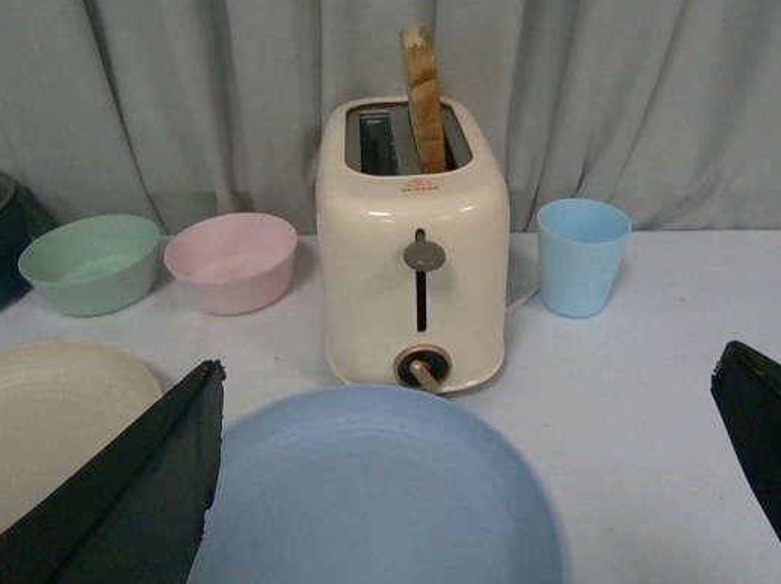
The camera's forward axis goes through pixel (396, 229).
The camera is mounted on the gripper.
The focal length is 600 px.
Give the cream toaster's location relative to the fingertip point as (x, y, z) in cm; axes follow the camera with x right, y forward, z up.
=> (0.3, 25.3, 1.4)
